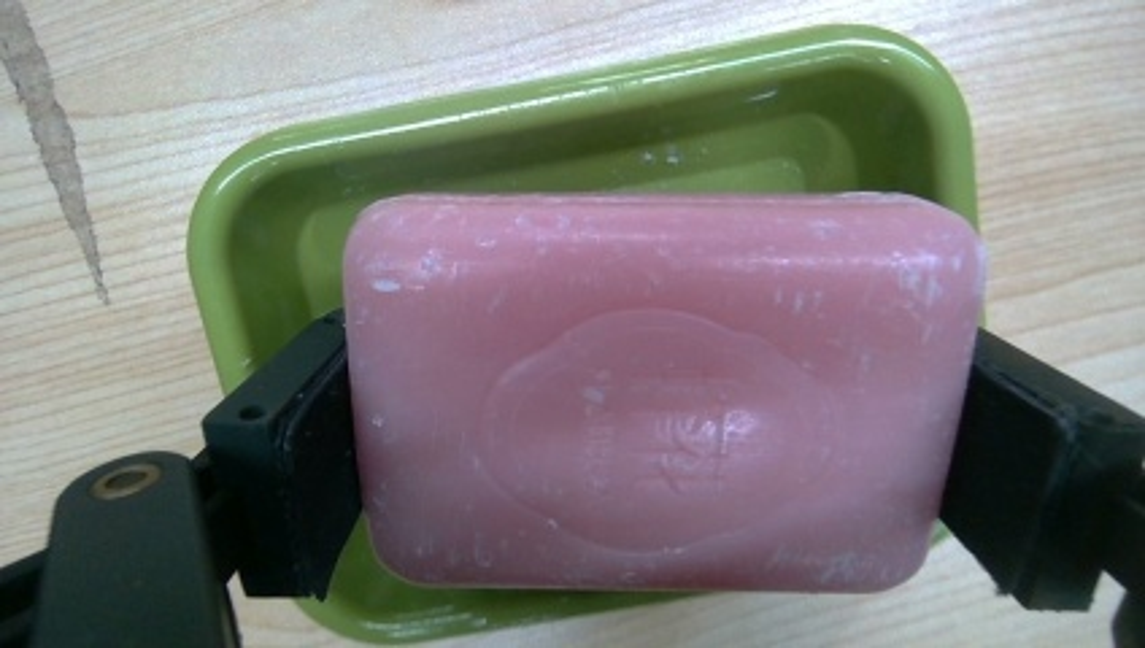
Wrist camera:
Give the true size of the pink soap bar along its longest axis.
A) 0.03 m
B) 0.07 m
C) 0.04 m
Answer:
B
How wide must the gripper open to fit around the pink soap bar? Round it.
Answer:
0.05 m
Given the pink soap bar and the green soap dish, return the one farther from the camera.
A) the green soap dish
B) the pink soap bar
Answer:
A
